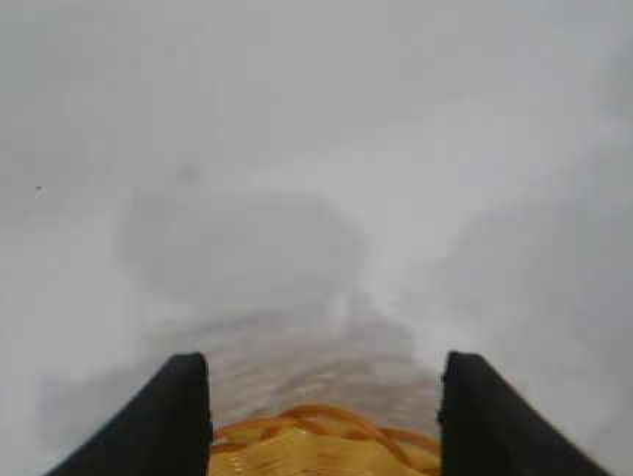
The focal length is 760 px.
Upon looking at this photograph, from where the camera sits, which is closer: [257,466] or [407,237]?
[257,466]

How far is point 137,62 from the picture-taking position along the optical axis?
0.287 m

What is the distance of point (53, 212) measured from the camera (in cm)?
28.0

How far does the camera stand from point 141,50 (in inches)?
11.30

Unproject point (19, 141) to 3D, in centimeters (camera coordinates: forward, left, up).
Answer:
(28.5, 11.0, 3.6)

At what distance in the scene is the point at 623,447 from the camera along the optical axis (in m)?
0.261

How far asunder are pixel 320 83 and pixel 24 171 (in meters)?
0.114

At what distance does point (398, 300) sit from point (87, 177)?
123 millimetres

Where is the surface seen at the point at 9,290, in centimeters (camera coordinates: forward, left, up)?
(27.8, 11.1, -1.9)

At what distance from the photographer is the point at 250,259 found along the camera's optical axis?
27.5cm

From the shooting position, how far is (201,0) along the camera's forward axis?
28.8cm

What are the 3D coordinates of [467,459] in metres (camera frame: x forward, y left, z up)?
(0.107, -0.021, -0.031)

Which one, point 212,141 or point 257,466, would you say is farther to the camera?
point 212,141

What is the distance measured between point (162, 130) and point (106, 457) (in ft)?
0.679

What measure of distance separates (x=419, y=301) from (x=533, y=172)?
63mm

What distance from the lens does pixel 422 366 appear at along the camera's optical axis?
0.879 feet

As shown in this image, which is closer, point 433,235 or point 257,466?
point 257,466

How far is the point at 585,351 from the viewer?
26.6 cm

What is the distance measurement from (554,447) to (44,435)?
0.733 ft

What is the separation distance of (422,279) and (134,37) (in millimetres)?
141

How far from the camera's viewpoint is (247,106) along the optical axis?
28.1 centimetres
